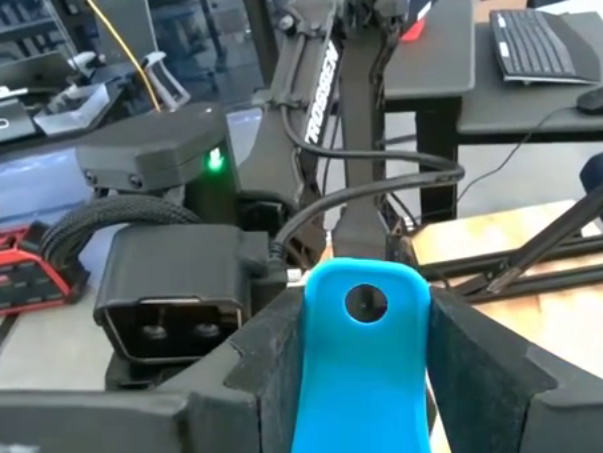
Estimate the real-world distance between the point at (320,100) and the point at (101,384).
[A] 3186 mm
[B] 1682 mm
[C] 6034 mm
=> [B] 1682 mm
Please report the distance between the lens and the point at (101,384).
[A] 812 mm
[B] 3399 mm
[C] 397 mm
[D] 1661 mm
=> [D] 1661 mm
Roughly how far is the point at (389,339) from the point at (63,369) in the actual scene?
[A] 540 mm
[B] 2008 mm
[C] 1042 mm
[D] 280 mm
=> [B] 2008 mm
What is the direct line distance between the point at (443,203) and the point at (601,117)?
[A] 311 mm
[B] 480 mm
=> [A] 311 mm
Compared with the point at (320,100), is the point at (601,117) closer to the camera?
[A] Yes
[B] No
=> [B] No
